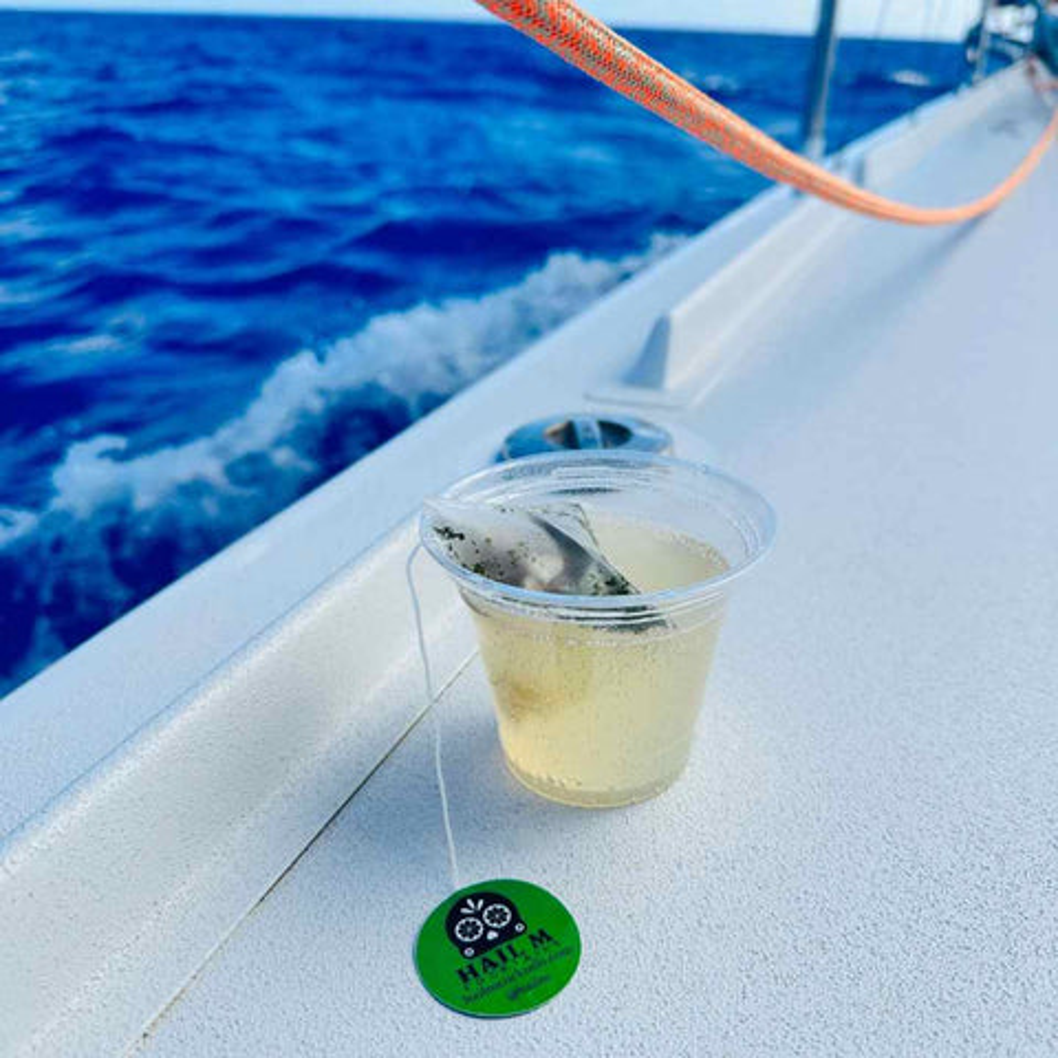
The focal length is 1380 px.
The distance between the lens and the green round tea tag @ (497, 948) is 323 millimeters.
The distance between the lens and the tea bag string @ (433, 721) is 383 millimeters.
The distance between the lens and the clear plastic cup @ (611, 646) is 330 millimeters.
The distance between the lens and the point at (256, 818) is 356 millimeters.
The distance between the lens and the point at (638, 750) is 350 millimeters.
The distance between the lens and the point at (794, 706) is 395 millimeters.
